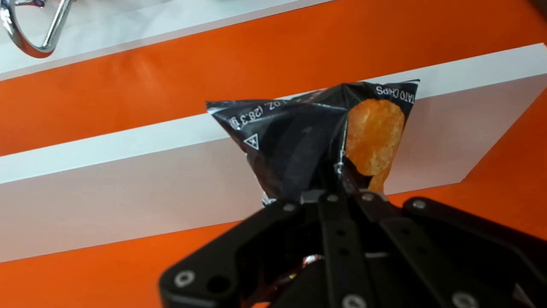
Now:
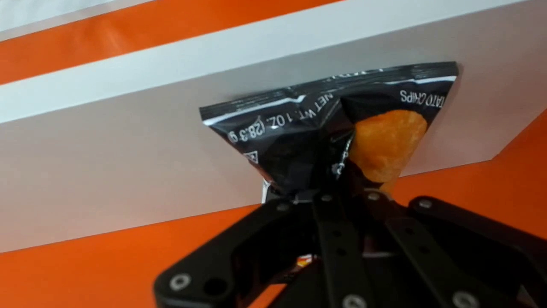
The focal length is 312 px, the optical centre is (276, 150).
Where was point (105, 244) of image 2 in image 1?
[150, 245]
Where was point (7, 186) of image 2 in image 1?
[98, 199]
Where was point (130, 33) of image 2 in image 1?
[161, 65]
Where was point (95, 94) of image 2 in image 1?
[180, 141]
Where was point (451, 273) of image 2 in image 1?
on the gripper
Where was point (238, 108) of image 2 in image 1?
moved
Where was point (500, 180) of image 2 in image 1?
[468, 197]
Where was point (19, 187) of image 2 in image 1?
[106, 199]
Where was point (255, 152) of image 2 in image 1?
moved
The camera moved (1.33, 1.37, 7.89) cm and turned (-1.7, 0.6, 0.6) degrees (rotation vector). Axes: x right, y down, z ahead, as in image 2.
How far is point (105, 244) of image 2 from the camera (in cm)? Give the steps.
Same point in image 1: (150, 245)
Lens distortion: small
Corrected for the turn = (150, 245) rotated by (1.7, -0.6, -0.6) degrees = (148, 237)
Shift in x = 148 - 105 = 43 px
Pixels from centre = 148 - 276 = -128 px
Depth = (focal length × move right - pixels from centre × move ahead) / shift = (312 × 1.33 - (-128) × 7.89) / 43 = (414.96 - (-1009.92)) / 43 = 1424.88 / 43 = 33.1 cm
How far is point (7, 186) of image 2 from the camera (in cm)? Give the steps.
Same point in image 1: (98, 199)
Lens distortion: small
Corrected for the turn = (98, 199) rotated by (1.7, -0.6, -0.6) degrees = (95, 192)
Shift in x = 95 - 7 = 88 px
Pixels from centre = 95 - 276 = -181 px
Depth = (focal length × move right - pixels from centre × move ahead) / shift = (312 × 1.33 - (-181) × 7.89) / 88 = (414.96 - (-1428.09)) / 88 = 1843.05 / 88 = 20.9 cm
